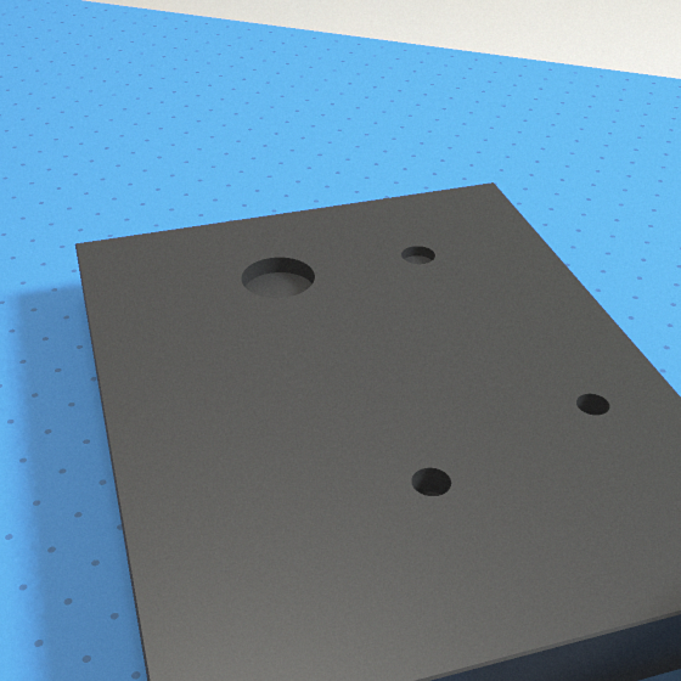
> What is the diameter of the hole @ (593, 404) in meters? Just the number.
0.008
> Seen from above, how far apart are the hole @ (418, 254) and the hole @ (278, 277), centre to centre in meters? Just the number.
0.043
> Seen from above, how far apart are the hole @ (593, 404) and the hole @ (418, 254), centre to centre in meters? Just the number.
0.077
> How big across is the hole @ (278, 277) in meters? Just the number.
0.021
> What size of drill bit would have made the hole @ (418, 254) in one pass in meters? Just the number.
0.010
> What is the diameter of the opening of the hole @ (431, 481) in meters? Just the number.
0.009
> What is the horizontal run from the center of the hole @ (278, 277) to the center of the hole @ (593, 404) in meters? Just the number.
0.097
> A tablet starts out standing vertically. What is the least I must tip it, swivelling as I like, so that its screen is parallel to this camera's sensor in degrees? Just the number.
37
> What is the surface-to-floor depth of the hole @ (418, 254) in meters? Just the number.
0.003
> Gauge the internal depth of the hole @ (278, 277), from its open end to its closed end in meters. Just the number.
0.005
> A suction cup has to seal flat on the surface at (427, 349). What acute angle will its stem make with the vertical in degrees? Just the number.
0
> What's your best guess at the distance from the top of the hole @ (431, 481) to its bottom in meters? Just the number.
0.007
